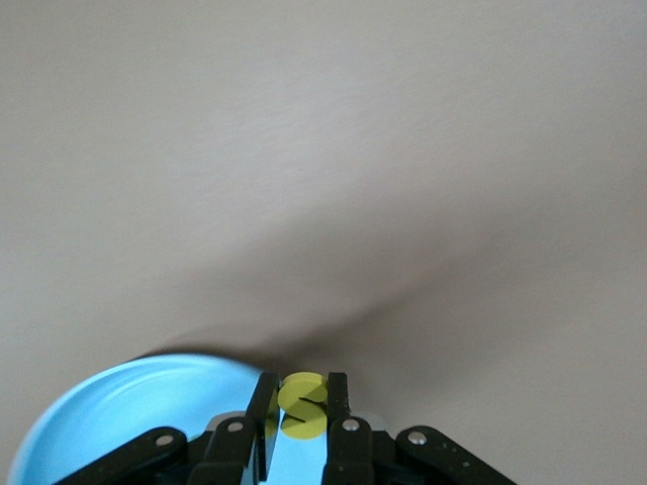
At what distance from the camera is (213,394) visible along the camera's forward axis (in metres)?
0.236

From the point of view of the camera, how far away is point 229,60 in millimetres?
218

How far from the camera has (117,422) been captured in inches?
9.38

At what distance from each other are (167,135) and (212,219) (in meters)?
0.054

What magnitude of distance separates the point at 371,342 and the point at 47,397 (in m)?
0.206

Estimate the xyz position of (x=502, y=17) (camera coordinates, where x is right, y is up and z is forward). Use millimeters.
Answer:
(99, 129, 218)

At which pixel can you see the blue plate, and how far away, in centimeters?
(131, 409), 23.7 centimeters

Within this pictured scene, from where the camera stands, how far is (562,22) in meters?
0.219

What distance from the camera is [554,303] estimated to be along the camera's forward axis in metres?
0.242

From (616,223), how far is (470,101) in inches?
4.60

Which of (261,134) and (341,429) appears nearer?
(341,429)

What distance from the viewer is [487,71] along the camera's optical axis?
0.729 ft

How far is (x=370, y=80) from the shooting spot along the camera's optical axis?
0.221 m

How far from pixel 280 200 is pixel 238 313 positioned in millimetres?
73

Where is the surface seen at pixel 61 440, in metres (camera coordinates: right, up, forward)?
(-0.158, -0.115, 0.231)

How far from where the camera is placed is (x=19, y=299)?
0.234 meters

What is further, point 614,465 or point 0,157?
point 614,465

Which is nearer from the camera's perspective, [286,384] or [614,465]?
[286,384]
